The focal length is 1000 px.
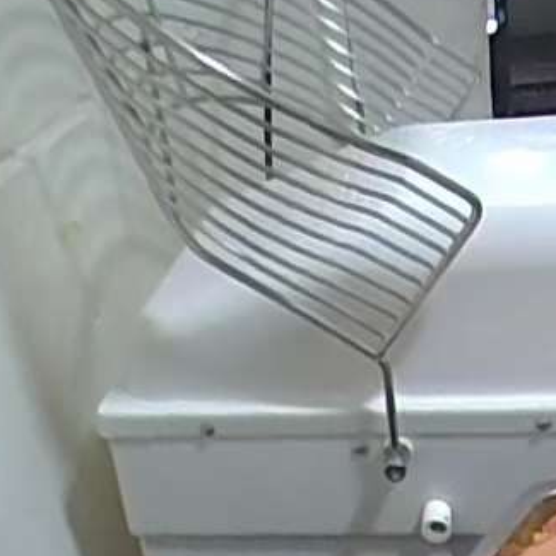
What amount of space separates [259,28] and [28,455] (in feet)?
1.644

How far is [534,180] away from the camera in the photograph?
1064 mm

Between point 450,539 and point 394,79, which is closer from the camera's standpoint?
point 450,539

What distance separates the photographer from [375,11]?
41.39 inches

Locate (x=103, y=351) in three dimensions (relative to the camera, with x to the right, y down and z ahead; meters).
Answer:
(-0.173, 0.073, 1.020)

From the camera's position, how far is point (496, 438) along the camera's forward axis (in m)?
0.766

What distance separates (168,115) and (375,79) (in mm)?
425

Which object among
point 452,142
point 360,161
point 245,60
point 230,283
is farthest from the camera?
point 245,60

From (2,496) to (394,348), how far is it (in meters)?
0.338

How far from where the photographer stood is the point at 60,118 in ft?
3.338

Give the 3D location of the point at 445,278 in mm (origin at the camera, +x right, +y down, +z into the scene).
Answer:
(119, 0, 708)

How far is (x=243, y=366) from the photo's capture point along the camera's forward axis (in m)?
0.799

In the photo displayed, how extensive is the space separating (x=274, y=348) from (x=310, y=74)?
0.411 metres

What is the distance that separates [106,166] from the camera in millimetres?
1074

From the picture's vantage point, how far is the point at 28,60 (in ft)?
3.174

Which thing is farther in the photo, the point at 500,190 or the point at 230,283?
the point at 500,190

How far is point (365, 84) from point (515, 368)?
42.0 cm

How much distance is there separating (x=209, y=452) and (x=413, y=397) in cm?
17.4

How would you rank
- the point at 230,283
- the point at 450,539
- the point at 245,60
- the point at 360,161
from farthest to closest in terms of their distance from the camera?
the point at 245,60 > the point at 450,539 > the point at 230,283 > the point at 360,161

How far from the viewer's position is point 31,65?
973 millimetres

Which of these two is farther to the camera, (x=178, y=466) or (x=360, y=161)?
(x=178, y=466)

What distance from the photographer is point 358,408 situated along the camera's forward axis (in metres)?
0.778

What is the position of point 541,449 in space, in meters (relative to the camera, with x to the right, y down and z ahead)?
(0.202, 0.131, 0.761)
